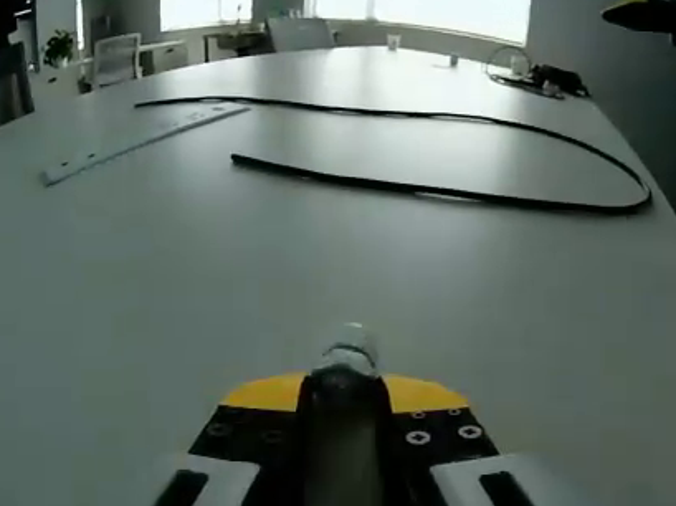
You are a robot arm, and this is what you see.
The distance from the gland at pixel <346, 358> to the surface at <582, 5> is 238.7 cm.
Out of the gland at pixel <346, 358> and the surface at <549, 25>, closest to the camera is the gland at pixel <346, 358>.
As far as I can tell, the surface at <582, 5> is 130.5 cm from the camera.
